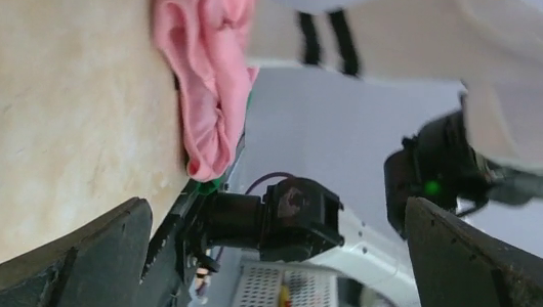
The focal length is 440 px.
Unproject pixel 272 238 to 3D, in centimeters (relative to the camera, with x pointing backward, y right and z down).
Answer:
(-46.9, 0.1, 9.0)

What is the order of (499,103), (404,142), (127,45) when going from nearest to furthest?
1. (499,103)
2. (127,45)
3. (404,142)

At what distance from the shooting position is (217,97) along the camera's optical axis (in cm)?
41.0

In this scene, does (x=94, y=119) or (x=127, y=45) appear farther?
(x=127, y=45)

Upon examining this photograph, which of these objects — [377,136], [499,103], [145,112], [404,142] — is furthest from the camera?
[377,136]

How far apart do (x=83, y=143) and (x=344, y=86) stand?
590mm

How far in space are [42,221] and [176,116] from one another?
0.203 meters

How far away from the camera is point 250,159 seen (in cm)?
83.3

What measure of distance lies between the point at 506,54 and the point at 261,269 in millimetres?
749

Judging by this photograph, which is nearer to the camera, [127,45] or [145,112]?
[127,45]

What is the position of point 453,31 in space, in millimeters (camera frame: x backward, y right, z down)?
(-219, 91, -61)

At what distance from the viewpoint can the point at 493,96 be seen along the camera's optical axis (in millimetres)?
218

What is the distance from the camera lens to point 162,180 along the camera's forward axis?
1.212 feet

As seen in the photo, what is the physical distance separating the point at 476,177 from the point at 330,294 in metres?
0.550

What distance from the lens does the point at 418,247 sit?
0.127 m

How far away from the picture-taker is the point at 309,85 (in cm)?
77.4

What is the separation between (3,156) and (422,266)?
6.19 inches

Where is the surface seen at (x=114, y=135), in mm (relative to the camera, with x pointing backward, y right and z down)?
(-270, -95, -11)

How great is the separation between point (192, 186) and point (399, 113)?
44.6 centimetres

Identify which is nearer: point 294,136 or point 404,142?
point 404,142

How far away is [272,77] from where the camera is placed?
77.8cm

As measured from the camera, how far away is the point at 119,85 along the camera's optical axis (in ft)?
0.882

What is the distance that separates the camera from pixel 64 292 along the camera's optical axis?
86 millimetres
